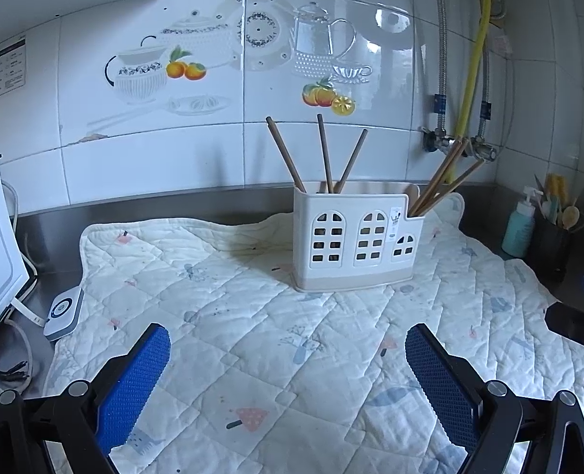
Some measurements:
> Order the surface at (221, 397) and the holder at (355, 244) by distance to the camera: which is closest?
The surface at (221, 397).
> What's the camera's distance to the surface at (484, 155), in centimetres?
Approximately 52.5 cm.
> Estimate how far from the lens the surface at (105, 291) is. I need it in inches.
Approximately 14.7 in.
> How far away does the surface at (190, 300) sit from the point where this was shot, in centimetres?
Approximately 37.4 cm.
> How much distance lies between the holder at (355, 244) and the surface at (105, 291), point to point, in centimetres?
Approximately 37.5 cm.
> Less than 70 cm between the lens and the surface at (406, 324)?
Yes.
